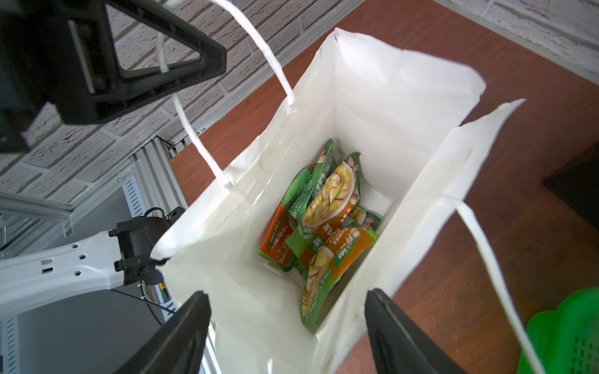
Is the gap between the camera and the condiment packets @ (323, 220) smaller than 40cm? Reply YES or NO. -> YES
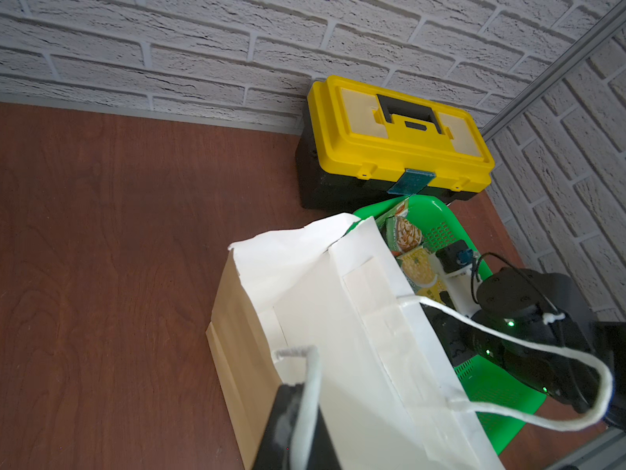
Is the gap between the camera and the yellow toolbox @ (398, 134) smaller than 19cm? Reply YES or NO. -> NO
